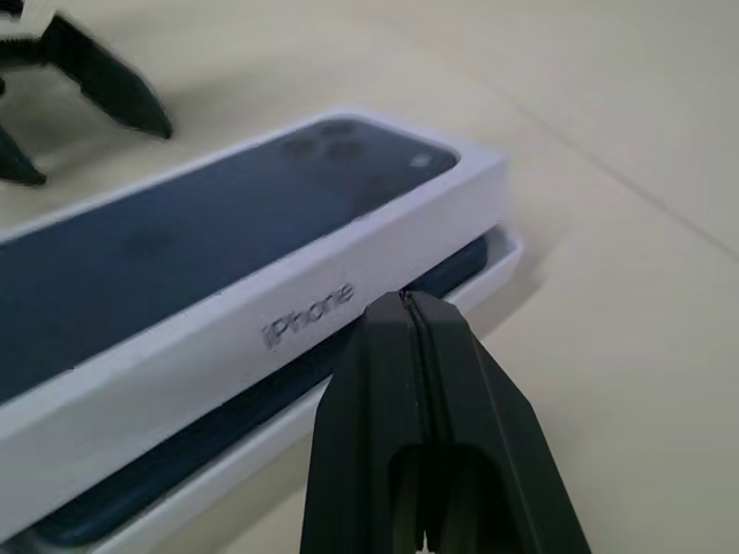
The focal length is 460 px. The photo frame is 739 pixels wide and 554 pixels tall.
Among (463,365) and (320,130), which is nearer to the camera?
(463,365)

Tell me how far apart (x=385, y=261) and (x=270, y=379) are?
0.041 m

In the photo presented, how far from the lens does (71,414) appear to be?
0.084 metres

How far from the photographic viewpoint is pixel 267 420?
108mm

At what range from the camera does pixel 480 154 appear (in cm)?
14.0

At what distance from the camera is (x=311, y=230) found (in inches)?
4.50

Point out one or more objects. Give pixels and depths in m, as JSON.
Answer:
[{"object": "phone", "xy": [453, 268], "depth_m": 0.133}, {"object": "white box", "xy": [504, 246], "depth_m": 0.152}]

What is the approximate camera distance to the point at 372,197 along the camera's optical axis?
124 millimetres

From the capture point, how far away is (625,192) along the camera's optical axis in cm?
19.3

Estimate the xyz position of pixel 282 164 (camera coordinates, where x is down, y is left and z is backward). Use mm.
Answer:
(-37, 26, -150)

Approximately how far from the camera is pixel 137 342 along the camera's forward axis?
91 millimetres

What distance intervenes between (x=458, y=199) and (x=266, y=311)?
6.3 cm

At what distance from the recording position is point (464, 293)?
13.8 centimetres

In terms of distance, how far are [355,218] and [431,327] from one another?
5.2cm

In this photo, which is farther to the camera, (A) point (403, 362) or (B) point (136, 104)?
(B) point (136, 104)

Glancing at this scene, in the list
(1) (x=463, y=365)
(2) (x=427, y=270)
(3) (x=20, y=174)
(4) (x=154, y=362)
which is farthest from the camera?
(3) (x=20, y=174)

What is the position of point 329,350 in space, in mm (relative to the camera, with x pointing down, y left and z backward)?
(19, 8, -114)

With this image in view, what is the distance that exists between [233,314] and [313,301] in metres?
0.020
